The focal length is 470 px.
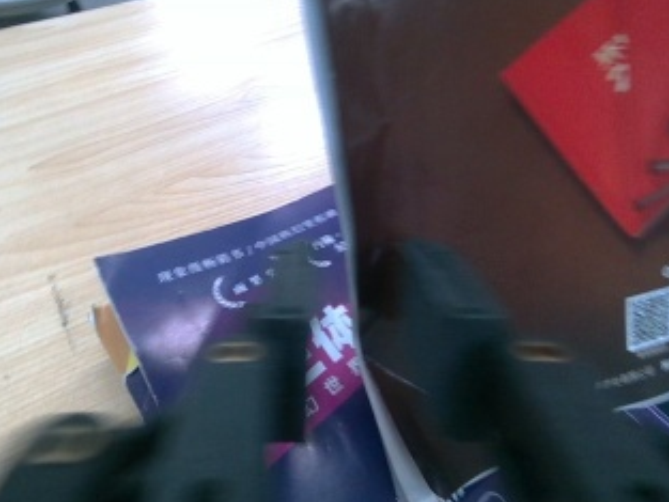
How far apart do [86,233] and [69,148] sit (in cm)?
7.0

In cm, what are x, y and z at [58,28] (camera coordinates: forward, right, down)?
(34.1, -21.0, -17.0)

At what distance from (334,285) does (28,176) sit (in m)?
0.184

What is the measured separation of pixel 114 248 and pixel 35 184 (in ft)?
0.220

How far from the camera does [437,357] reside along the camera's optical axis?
0.079 metres

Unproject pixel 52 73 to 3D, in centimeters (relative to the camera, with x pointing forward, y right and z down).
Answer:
(29.8, -18.8, -11.9)

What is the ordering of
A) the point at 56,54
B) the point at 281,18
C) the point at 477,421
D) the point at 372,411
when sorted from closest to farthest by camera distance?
1. the point at 477,421
2. the point at 372,411
3. the point at 56,54
4. the point at 281,18

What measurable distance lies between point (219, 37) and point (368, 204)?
0.999ft

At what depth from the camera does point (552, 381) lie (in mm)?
63

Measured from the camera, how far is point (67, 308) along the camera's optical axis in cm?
18.4

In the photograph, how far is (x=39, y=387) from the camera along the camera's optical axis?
16.1 cm

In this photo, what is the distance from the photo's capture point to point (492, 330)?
0.073 metres

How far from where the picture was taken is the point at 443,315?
7.4 cm

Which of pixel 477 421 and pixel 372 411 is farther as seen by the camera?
pixel 372 411

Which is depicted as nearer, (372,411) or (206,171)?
(372,411)

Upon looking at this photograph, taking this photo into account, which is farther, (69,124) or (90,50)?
(90,50)

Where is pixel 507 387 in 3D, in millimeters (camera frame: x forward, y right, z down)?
(67, 24, 19)

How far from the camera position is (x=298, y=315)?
8.2 cm

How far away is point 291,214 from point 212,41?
8.78 inches

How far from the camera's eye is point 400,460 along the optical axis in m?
0.121

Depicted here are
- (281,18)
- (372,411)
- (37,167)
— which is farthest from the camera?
(281,18)

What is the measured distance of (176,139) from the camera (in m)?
0.259

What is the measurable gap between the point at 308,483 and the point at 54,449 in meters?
0.073
